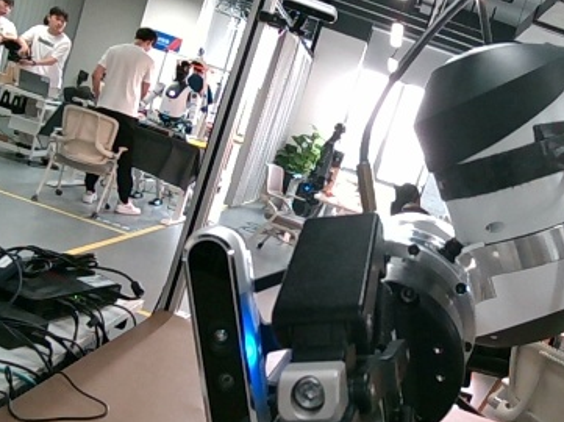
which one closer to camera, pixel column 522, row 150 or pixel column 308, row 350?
pixel column 308, row 350
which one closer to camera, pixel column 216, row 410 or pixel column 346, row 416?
pixel column 346, row 416
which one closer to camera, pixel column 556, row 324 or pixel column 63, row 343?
pixel column 556, row 324
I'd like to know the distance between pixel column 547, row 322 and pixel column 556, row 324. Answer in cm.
around 0.6 cm
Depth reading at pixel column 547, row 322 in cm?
around 35.3 cm
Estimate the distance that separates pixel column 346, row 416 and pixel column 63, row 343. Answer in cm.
around 106.0 cm
